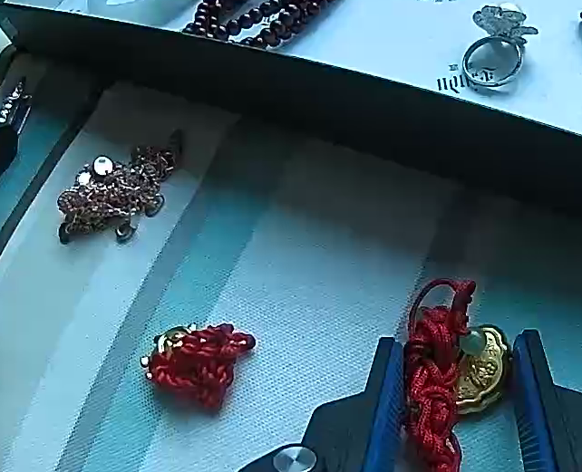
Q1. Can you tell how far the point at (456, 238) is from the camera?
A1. ~6 inches

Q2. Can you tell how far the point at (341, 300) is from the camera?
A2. ~6 inches

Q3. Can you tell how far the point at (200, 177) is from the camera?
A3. ~7 inches

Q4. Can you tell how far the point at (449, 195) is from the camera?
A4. ~6 inches

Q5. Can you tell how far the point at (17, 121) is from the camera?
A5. ~9 inches

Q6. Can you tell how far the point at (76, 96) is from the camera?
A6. ~9 inches

